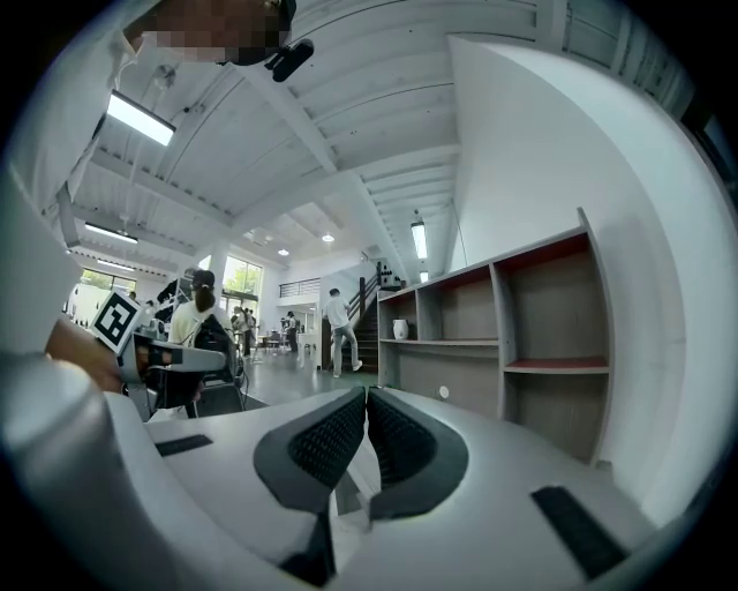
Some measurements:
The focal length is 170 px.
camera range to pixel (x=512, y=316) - 46.0 cm.
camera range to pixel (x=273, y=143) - 129.5 cm.
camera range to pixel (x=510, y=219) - 80.1 cm.
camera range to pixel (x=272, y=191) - 196.3 cm.
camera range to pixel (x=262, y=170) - 159.7 cm.
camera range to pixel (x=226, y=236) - 244.8 cm.
